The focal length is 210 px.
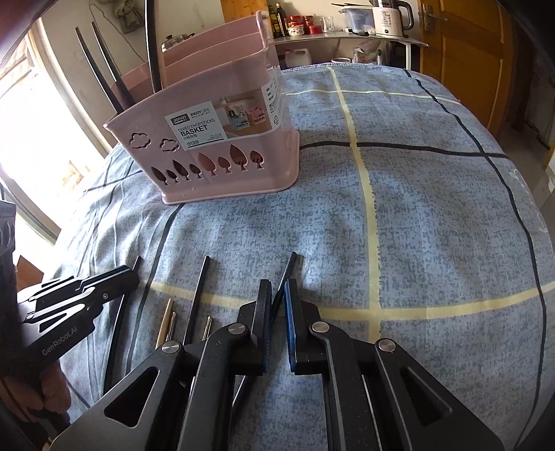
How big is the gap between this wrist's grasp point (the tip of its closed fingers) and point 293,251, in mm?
28

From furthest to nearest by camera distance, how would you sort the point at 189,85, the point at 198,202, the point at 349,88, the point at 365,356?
the point at 349,88 > the point at 198,202 > the point at 189,85 > the point at 365,356

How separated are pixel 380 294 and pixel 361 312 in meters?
0.015

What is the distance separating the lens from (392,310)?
0.102 m

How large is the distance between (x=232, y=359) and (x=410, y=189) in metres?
0.159

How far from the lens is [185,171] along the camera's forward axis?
0.562 feet

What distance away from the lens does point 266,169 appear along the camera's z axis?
163 millimetres

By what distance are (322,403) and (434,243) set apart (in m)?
0.119

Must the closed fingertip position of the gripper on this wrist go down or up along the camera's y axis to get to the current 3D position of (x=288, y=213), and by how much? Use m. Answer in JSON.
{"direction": "up", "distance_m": 0.051}

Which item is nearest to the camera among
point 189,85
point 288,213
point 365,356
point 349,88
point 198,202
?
point 365,356

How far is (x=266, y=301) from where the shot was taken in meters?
0.098

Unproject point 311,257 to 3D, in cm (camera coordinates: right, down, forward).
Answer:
(2.2, 1.5, 13.3)

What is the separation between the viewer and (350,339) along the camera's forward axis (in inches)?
2.72

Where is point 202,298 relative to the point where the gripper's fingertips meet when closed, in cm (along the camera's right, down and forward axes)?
(-5.2, 0.8, 0.7)

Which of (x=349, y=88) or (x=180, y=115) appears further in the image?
(x=349, y=88)

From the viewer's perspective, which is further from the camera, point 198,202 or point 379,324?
point 198,202

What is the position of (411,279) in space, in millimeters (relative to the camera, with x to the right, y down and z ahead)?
(81, 28, 107)

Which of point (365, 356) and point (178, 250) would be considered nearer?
point (365, 356)

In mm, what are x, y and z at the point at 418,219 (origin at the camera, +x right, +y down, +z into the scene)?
(98, -9, 123)

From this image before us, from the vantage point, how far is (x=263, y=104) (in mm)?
116

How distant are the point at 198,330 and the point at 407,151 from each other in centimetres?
22.8

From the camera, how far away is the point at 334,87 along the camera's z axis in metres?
0.271

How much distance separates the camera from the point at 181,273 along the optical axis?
0.150 metres

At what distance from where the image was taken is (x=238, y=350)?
70 millimetres

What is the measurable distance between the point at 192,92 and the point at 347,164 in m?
0.133

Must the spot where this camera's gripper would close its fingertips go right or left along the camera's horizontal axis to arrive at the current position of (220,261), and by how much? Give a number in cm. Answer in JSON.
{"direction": "left", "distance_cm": 4.1}

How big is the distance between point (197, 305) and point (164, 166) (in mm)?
122
